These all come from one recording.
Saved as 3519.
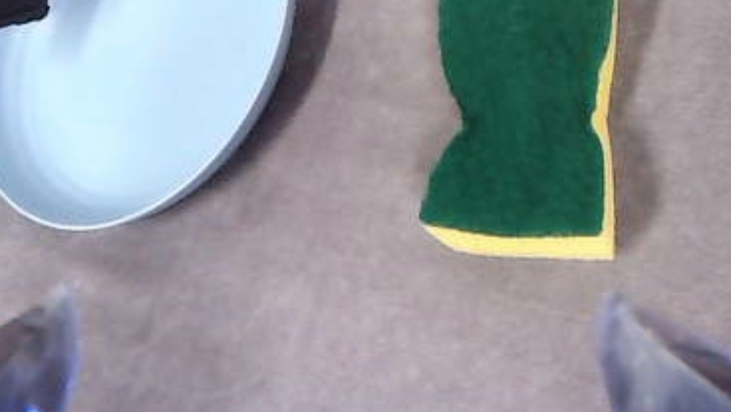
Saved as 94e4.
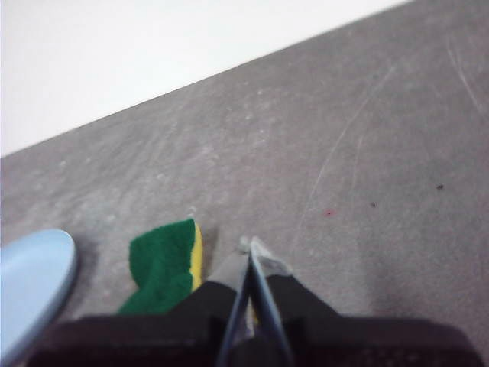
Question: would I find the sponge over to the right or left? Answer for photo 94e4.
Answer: Left.

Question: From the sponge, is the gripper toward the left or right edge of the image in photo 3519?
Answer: Left.

